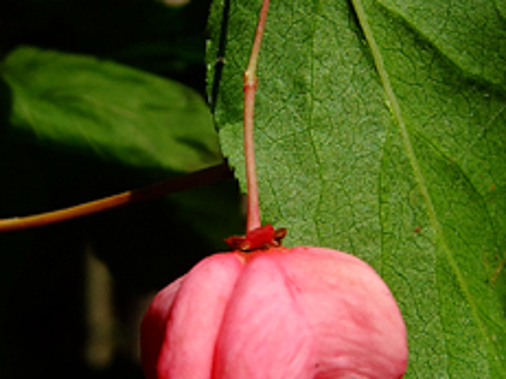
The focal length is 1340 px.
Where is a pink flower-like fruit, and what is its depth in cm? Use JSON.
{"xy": [270, 342], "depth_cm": 6.4}
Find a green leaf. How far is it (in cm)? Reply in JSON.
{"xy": [401, 152], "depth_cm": 7.1}
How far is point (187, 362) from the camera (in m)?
0.065
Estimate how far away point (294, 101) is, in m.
0.073
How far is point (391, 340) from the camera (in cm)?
6.5
